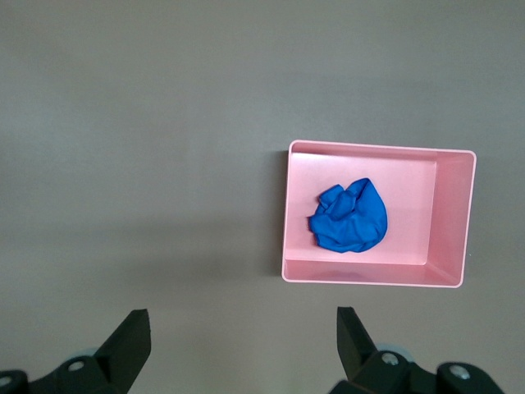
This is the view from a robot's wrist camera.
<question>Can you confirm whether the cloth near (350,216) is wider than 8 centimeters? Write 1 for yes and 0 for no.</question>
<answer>1</answer>
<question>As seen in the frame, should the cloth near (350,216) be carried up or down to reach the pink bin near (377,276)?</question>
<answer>down</answer>
